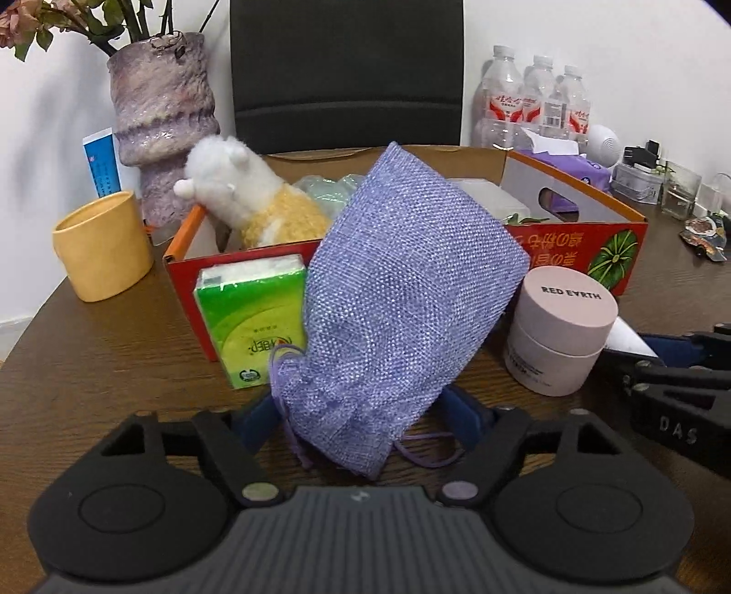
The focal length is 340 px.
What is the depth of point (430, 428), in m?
0.15
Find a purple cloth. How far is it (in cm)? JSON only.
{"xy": [415, 273], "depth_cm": 13.8}
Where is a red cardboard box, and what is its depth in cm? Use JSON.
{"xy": [592, 234], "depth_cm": 18.3}
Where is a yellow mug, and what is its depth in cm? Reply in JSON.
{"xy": [103, 244], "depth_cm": 23.0}
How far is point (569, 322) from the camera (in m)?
0.14
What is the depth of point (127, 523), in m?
0.04
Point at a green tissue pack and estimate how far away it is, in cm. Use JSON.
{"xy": [250, 304], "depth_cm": 14.2}
